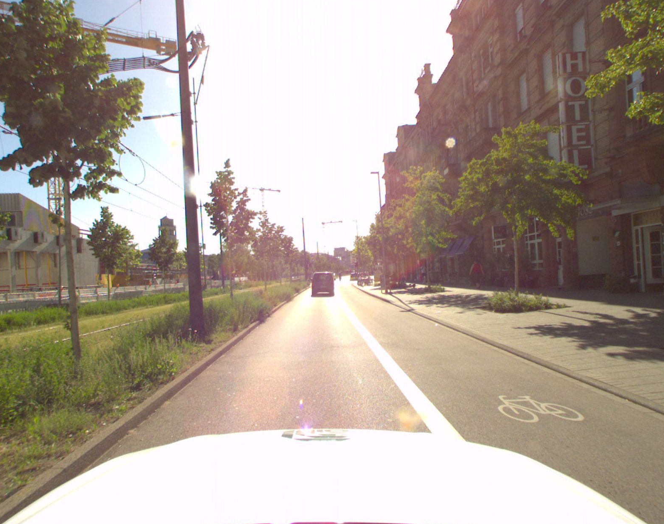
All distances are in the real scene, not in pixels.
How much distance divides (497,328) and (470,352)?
2901mm

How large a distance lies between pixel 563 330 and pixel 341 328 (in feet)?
17.7

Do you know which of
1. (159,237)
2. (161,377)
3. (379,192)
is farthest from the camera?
(159,237)

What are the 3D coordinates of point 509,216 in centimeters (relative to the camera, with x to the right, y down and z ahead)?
(613, -156, 1477)

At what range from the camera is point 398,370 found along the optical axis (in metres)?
6.56

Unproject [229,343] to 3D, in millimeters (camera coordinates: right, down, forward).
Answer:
(-2257, 1745, 8729)

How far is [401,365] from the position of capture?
685cm

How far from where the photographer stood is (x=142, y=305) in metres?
25.6

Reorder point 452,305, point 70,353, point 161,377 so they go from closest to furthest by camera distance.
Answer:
1. point 70,353
2. point 161,377
3. point 452,305

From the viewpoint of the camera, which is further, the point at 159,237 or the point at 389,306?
the point at 159,237

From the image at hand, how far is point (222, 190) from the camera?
15.1 m

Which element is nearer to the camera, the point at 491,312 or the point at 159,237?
the point at 491,312

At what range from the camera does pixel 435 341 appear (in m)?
9.13

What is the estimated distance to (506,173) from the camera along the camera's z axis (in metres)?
14.1

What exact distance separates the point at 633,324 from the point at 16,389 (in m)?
11.0

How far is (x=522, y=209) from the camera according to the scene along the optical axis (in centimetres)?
1478

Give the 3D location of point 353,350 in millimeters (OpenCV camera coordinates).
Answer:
(410, 1775, 8300)

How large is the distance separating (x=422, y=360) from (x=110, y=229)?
2365cm

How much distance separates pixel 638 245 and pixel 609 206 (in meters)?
1.75

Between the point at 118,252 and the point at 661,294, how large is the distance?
26.3 metres

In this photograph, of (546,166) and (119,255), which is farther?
(119,255)

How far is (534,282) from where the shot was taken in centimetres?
2185

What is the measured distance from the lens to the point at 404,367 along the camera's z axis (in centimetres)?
672
